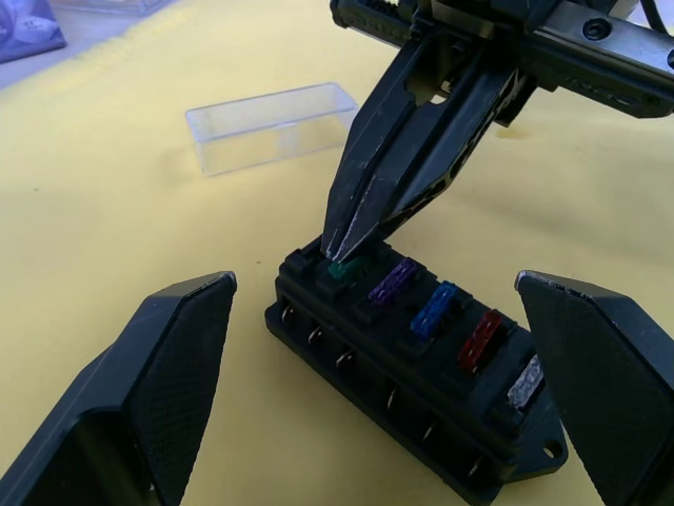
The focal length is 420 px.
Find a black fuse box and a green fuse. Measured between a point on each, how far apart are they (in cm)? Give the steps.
Black fuse box: at (455, 416), depth ~ 11.0 cm
Green fuse: at (348, 273), depth ~ 12.8 cm
Offset in the image plane ~ 4.7 cm
Depth offset = 12.8 - 11.0 = 1.8 cm
Straight-line distance = sqrt(offset in the image plane**2 + depth offset**2) = sqrt(4.7**2 + 1.8**2) = 5.0 cm
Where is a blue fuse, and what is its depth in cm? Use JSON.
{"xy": [427, 320], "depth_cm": 11.9}
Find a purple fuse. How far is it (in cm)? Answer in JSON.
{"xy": [392, 285], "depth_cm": 12.6}
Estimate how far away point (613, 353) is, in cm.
6.7
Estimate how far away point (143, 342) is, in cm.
6.5
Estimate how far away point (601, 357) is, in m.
0.07
